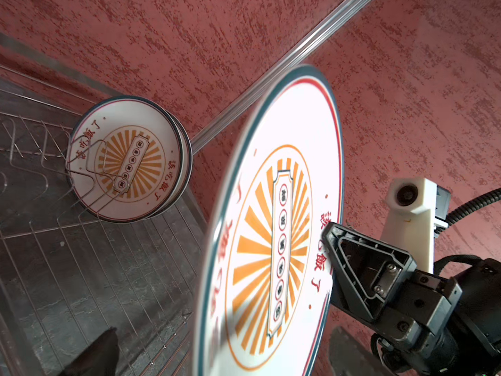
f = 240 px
Prompt: Farther one, the plate at (x=125, y=157) or the dish rack?
Response: The plate

Prompt: width of the plate at (x=125, y=157)?
Response: ~17.3 centimetres

